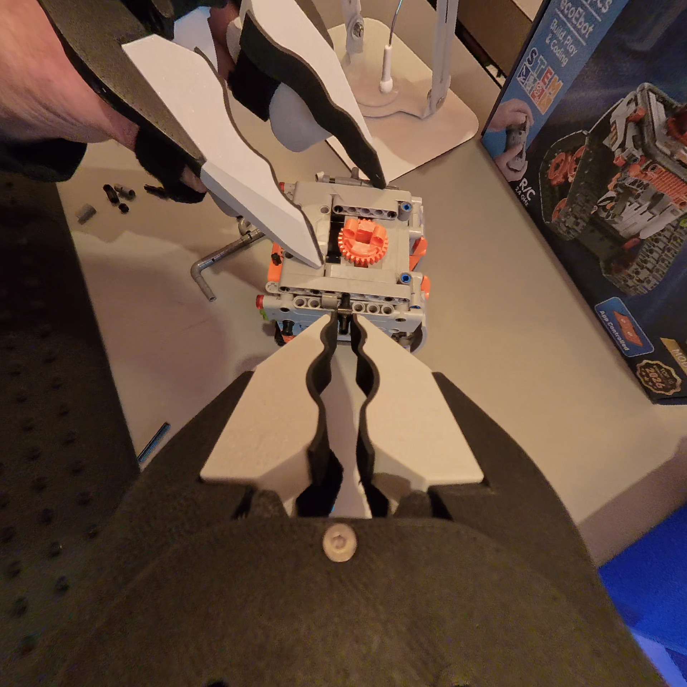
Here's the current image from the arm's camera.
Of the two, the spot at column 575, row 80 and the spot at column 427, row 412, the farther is the spot at column 575, row 80.
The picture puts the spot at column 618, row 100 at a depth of 200 millimetres.
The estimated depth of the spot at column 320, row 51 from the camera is 137 millimetres.
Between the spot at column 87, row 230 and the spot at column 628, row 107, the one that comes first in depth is the spot at column 628, row 107.
